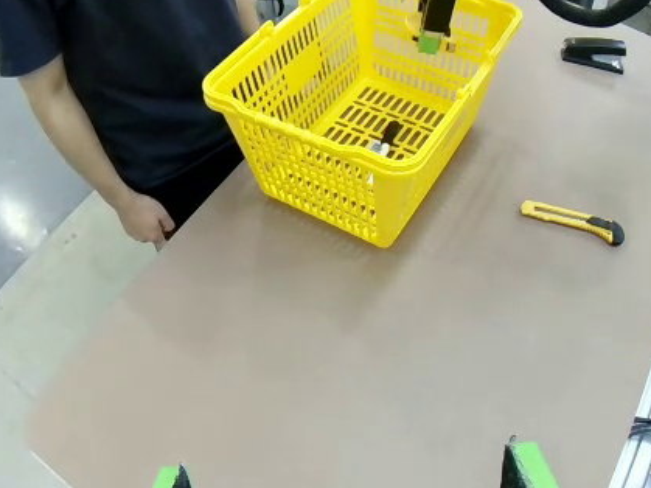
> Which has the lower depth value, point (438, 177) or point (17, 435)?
point (438, 177)
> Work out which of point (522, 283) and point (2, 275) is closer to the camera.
point (522, 283)
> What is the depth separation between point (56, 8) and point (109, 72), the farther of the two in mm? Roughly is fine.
110
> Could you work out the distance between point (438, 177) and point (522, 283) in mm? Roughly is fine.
186
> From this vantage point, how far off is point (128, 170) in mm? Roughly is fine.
934
